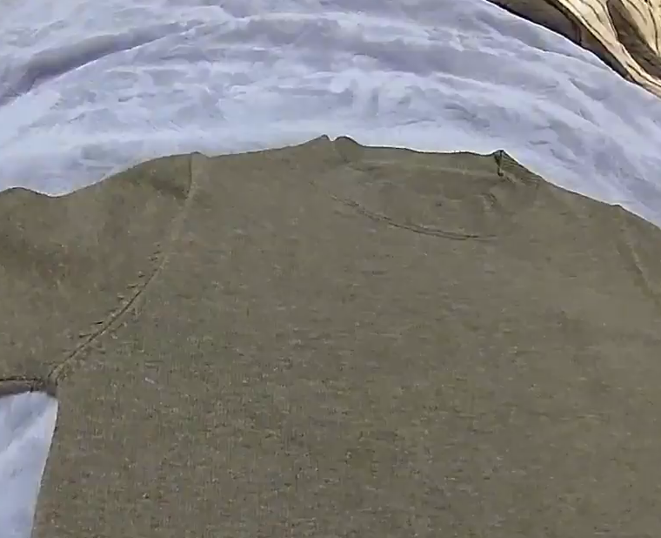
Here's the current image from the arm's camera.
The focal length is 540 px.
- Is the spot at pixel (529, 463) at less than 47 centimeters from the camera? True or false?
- true
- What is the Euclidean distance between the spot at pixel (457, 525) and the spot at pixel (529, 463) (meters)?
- Looks like 0.050 meters.
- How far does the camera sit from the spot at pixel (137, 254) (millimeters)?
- Close to 299 millimeters.
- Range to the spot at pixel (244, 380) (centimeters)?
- That's 24.7 centimeters.
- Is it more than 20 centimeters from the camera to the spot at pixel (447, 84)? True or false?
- true
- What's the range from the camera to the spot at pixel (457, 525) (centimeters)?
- The camera is 20.5 centimeters from the spot at pixel (457, 525).
